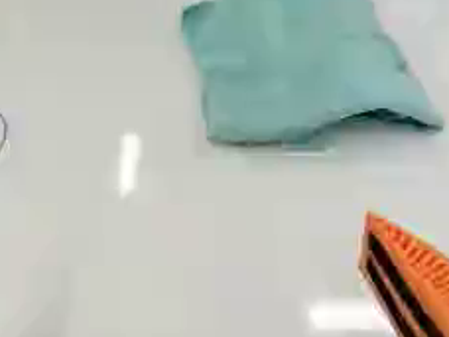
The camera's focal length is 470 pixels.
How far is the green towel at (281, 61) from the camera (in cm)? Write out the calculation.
Actual size ≈ 18.1 cm
Opposite edges: (197, 70), (400, 49)
Size in the image = sqrt((400 - 197)^2 + (70 - 49)^2) = 204 px
Distance = focal length * actual size / size in the image = 470 * 18.1 / 204 = 41.7 cm
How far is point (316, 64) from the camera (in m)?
0.40
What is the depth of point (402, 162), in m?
0.34
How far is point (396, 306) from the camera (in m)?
0.15
